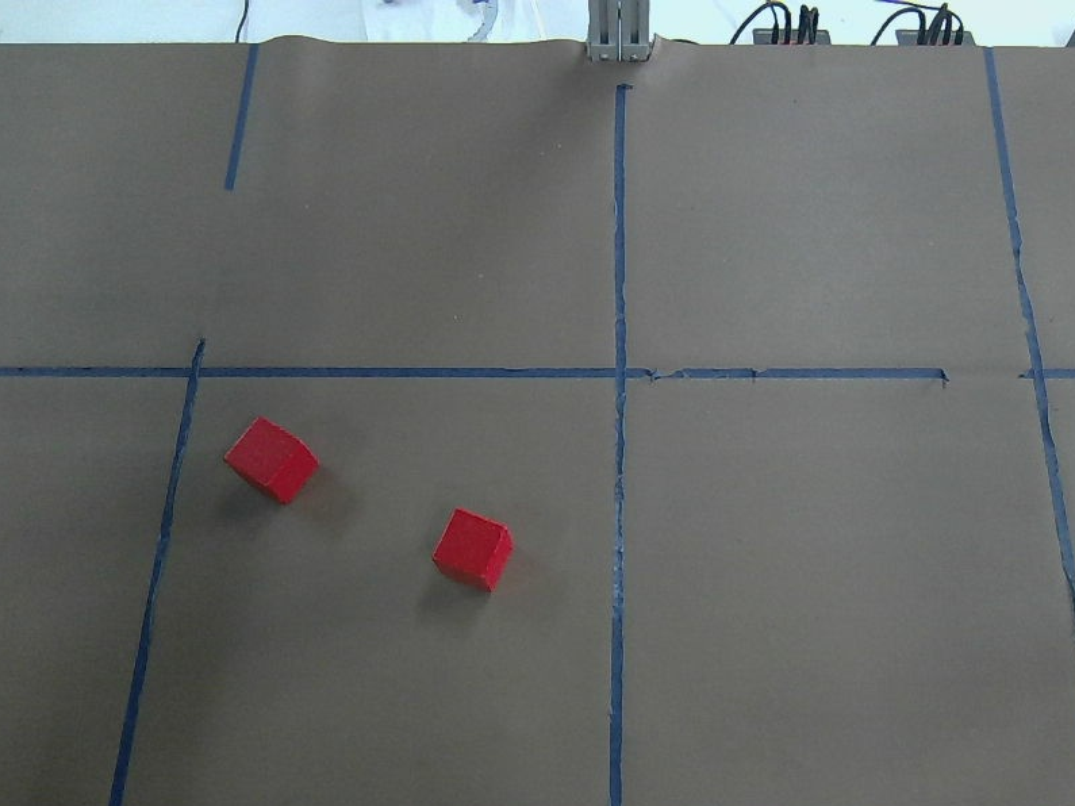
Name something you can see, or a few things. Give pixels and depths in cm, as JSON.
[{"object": "aluminium frame post", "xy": [618, 31], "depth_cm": 99.1}]
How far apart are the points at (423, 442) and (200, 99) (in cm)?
48.6
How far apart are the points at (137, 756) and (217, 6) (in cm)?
94.5
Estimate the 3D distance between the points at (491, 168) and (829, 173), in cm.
35.0
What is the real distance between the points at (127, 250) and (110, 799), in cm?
52.4
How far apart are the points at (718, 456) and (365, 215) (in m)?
0.440
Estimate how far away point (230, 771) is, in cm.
76.5
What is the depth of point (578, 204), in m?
0.969
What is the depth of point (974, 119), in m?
1.008
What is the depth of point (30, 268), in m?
0.932
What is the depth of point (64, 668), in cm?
79.3
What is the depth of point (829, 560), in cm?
83.3
